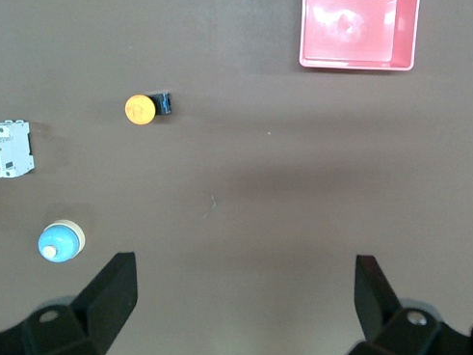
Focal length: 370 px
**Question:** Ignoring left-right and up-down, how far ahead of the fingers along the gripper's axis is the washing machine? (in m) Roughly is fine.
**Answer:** There isn't a washing machine in this view.

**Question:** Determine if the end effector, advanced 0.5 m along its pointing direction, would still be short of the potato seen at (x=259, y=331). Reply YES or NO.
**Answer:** The camera can't see the potato from here.

